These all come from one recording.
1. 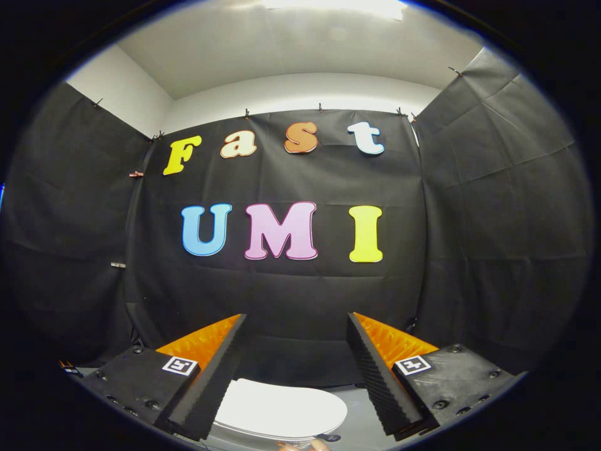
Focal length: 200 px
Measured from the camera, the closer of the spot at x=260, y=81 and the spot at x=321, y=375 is the spot at x=321, y=375.
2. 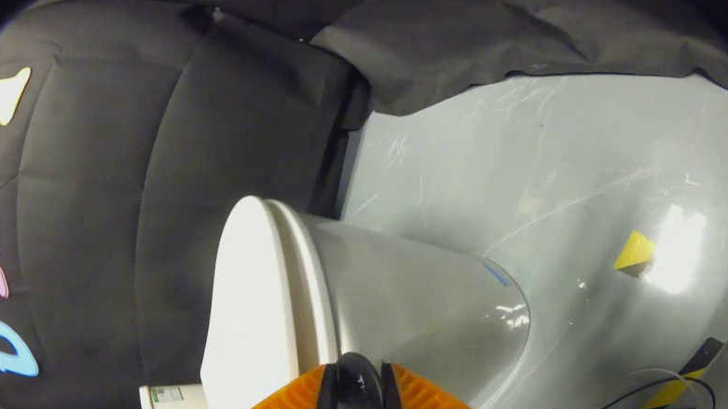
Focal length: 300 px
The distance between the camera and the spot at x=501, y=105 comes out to 47.0 centimeters.
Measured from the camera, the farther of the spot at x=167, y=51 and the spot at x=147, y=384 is the spot at x=147, y=384.
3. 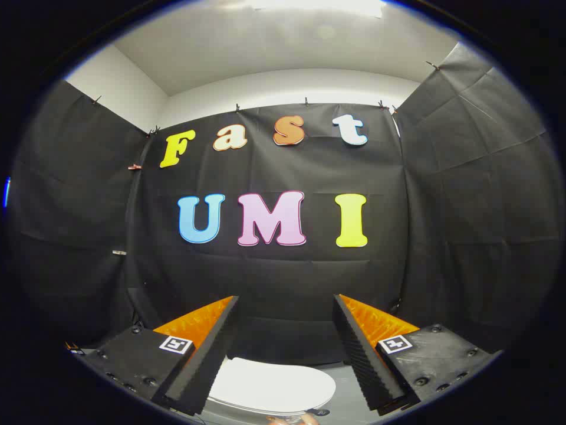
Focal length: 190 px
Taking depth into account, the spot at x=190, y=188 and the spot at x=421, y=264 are 141.8 centimeters apart.
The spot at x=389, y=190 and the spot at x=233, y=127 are 110.7 centimeters apart.
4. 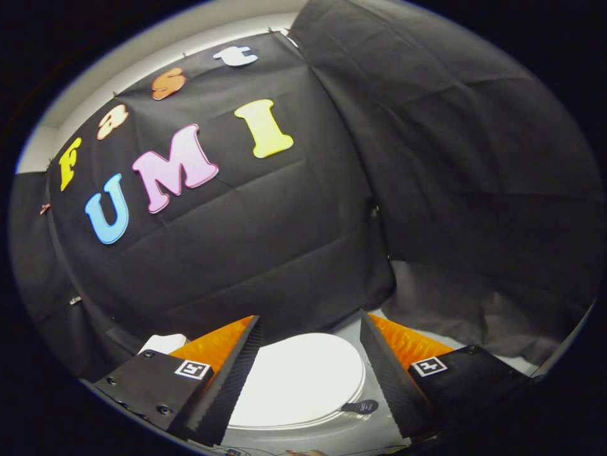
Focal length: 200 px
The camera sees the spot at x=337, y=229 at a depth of 87.8 centimeters.
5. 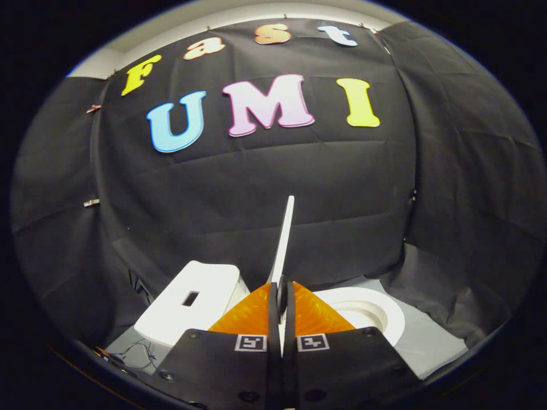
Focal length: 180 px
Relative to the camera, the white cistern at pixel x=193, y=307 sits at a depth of 37.3 centimeters.
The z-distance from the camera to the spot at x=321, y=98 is 66.7 centimeters.
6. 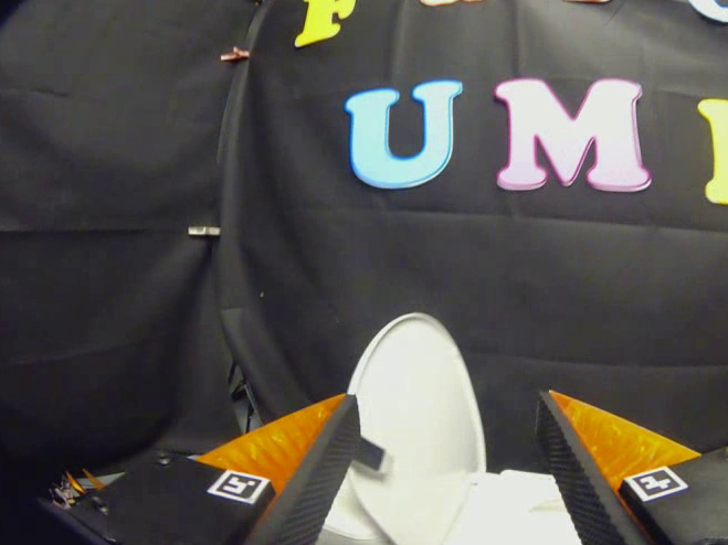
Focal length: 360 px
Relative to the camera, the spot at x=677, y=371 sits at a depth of 62.7 centimeters.
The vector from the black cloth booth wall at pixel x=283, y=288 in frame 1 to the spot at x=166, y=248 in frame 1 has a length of 79.8 centimeters.
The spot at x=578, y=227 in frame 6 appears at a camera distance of 71.1 centimeters.
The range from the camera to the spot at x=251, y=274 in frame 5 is 101.5 centimeters.
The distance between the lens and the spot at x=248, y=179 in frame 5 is 81.4 centimeters.
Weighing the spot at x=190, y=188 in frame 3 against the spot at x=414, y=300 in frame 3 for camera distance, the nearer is the spot at x=414, y=300 in frame 3.
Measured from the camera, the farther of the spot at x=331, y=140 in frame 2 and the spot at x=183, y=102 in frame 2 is the spot at x=331, y=140 in frame 2.
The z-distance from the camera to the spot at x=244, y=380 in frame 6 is 146.2 centimeters.
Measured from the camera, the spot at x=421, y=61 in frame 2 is 61.9 centimeters away.
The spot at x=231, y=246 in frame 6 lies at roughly 128.9 centimeters from the camera.
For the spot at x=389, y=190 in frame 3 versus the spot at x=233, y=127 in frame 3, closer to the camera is the spot at x=389, y=190 in frame 3.
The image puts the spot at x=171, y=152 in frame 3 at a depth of 121.2 centimeters.
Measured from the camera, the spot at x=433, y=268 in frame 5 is 67.1 centimeters away.
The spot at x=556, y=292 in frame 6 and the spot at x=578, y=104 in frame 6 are 54.6 centimeters apart.
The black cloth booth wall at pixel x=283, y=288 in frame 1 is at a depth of 94.3 centimeters.
